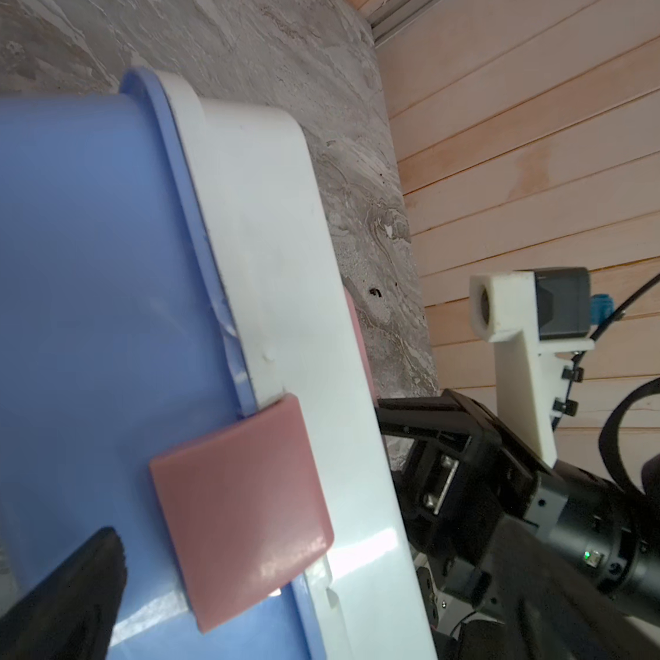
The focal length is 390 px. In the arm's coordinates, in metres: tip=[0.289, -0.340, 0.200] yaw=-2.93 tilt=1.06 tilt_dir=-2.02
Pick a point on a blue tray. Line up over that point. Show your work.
Blue tray: at (40, 200)
Going straight down, the gripper lands at: (239, 533)
Error right in the picture: about -0.057 m
Error up in the picture: about 0.080 m
Picture right, in the arm's axes = (cos(yaw), sin(yaw)) = (cos(-2.93), sin(-2.93)) = (-0.978, -0.210)
Picture up, in the arm's axes = (-sin(yaw), cos(yaw)) = (0.210, -0.978)
Move = error right * picture right + error up * picture up = -0.057 * (-0.978, -0.210) + 0.080 * (0.210, -0.978) = (0.073, -0.066) m
Goal = tip + move = (0.289, -0.340) + (0.073, -0.066) = (0.362, -0.406) m
Length of the move = sqrt(0.073^2 + (-0.066)^2) = 0.098 m
Lined up before the move (within 0.02 m)? 0.098 >= 0.02, so no
